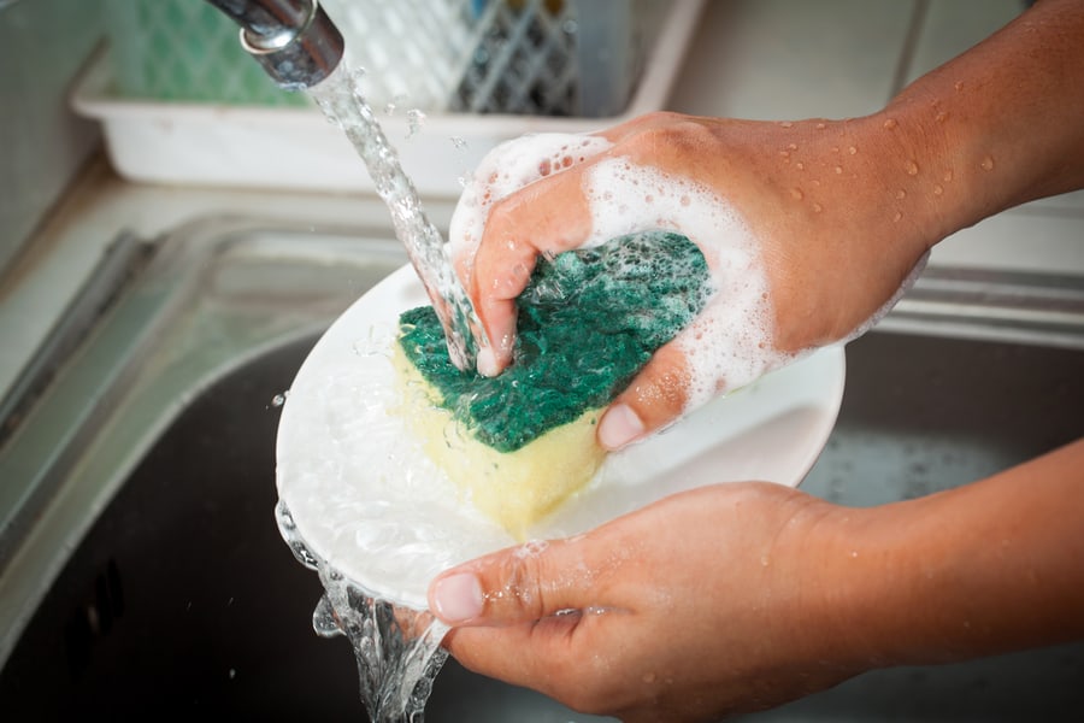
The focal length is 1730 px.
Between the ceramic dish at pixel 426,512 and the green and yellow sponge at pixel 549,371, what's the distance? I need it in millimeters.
62 millimeters
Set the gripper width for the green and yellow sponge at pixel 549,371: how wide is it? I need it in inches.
3.0 inches
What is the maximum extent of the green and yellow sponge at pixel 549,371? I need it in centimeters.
11.1 centimeters
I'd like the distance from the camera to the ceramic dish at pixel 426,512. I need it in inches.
21.8 inches
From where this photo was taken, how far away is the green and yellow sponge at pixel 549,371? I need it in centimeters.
56.8 centimeters
